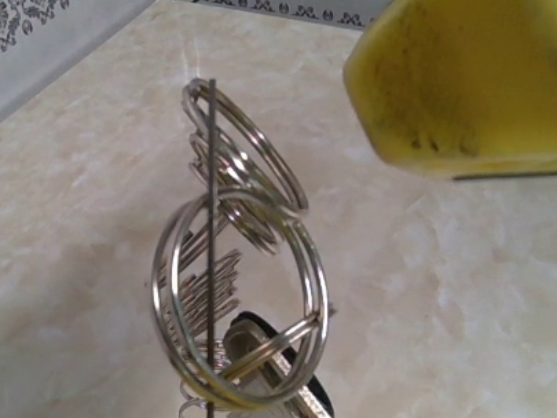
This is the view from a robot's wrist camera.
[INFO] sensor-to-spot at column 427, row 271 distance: 37 cm
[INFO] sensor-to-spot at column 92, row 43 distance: 63 cm
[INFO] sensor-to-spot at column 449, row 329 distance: 33 cm
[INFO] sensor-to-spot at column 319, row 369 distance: 31 cm
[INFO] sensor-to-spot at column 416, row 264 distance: 37 cm
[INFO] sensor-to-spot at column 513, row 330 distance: 33 cm
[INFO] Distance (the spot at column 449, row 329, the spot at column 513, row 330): 4 cm
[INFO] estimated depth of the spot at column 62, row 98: 53 cm
